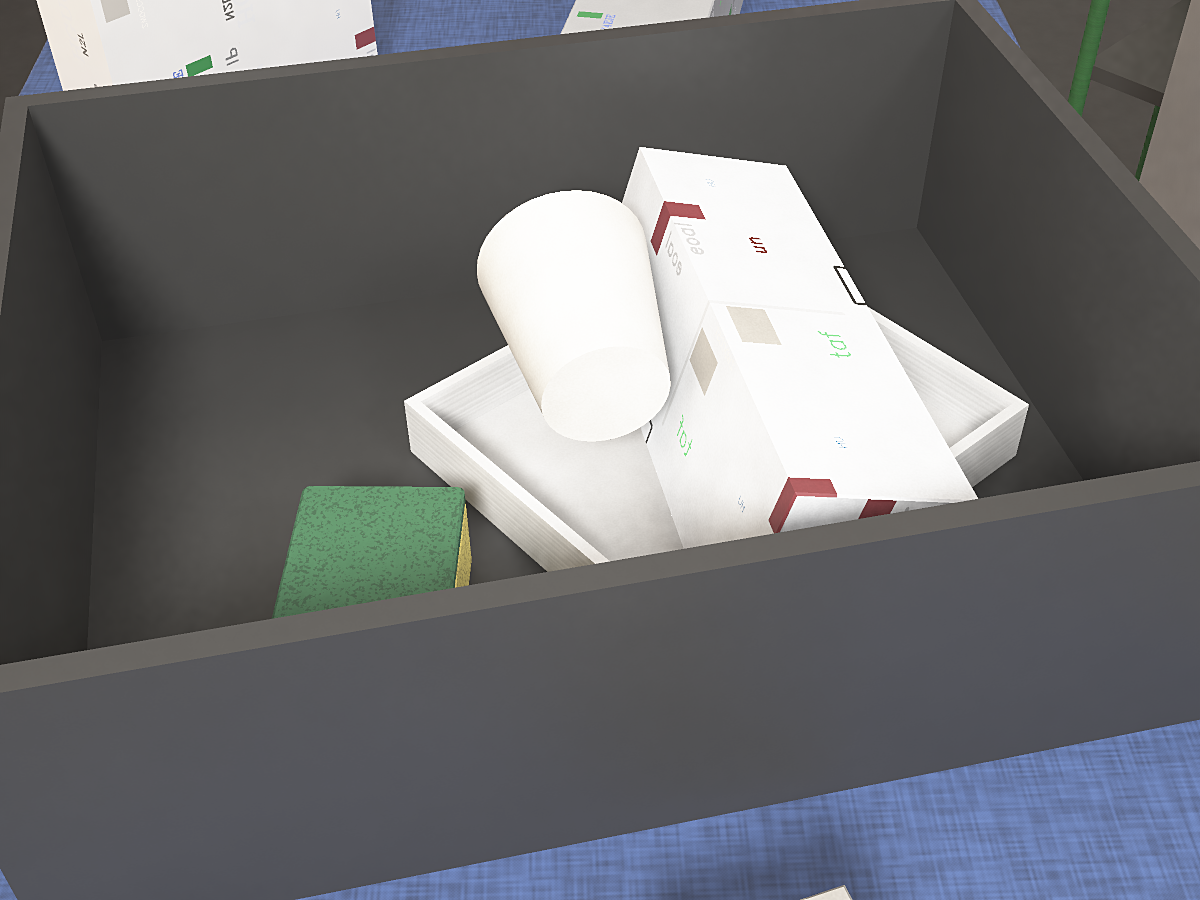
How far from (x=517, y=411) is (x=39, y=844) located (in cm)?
26.4

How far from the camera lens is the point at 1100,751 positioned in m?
0.484

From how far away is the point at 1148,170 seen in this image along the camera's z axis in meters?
1.177

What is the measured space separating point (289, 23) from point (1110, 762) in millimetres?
532

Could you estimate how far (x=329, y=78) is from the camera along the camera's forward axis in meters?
0.581

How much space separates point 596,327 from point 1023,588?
17.1cm

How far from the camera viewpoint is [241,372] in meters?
0.626

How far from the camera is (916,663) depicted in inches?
17.07

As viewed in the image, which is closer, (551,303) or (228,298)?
(551,303)

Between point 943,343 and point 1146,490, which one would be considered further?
point 943,343

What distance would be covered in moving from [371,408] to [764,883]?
0.264 m

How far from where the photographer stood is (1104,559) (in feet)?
1.373

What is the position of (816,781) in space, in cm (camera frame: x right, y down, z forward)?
(7.0, 10.7, 46.6)

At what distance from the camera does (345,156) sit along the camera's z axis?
0.607 metres

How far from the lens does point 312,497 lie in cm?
51.6

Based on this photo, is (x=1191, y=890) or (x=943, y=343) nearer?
(x=1191, y=890)

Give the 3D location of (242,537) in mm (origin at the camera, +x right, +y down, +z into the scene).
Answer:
(-137, 33, 555)

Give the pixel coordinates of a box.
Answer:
[772, 363]
